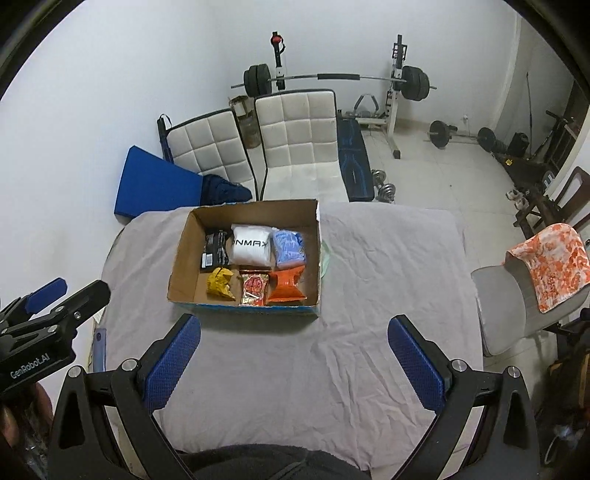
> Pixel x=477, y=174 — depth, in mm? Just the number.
1594
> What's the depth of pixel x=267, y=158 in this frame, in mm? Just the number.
1134
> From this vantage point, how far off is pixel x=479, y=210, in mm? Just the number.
1391
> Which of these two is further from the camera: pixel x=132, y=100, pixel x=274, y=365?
pixel x=132, y=100
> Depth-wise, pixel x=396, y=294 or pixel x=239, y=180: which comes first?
pixel x=396, y=294
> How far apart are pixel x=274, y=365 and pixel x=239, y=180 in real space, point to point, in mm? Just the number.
978
